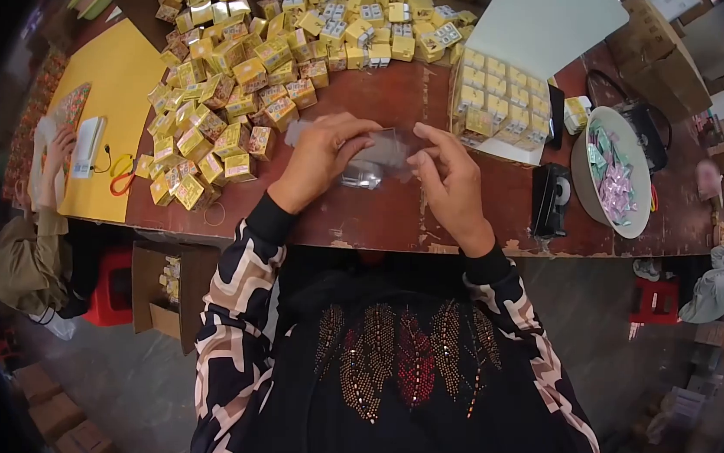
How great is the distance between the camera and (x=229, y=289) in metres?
0.316

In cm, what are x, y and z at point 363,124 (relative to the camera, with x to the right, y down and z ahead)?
(0.1, -12.5, 31.1)

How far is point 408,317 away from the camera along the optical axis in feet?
0.928

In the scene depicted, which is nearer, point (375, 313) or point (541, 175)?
point (375, 313)

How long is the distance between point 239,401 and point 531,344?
1.187 feet

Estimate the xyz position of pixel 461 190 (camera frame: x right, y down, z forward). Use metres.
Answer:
(0.113, -0.041, 0.288)

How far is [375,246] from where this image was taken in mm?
462

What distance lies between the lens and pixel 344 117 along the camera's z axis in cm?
30.9

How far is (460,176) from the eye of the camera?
0.284m

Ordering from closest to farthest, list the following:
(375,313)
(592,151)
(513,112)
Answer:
(375,313) → (513,112) → (592,151)

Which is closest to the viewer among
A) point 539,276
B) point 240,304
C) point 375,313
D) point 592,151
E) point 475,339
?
point 475,339

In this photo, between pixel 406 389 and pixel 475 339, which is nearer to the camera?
pixel 406 389

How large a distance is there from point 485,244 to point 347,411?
257 mm

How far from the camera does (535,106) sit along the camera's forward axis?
16.21 inches

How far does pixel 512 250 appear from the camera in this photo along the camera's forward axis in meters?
0.475

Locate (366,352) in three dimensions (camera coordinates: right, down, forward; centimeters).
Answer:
(0.3, 12.4, 24.3)

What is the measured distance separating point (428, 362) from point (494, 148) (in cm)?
43.7

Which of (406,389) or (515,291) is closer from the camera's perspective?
(406,389)

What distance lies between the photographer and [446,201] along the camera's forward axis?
0.294 metres

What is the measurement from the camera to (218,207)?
456mm

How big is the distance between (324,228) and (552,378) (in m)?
0.420

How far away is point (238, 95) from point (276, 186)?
21.0cm

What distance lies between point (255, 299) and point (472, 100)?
1.558 ft
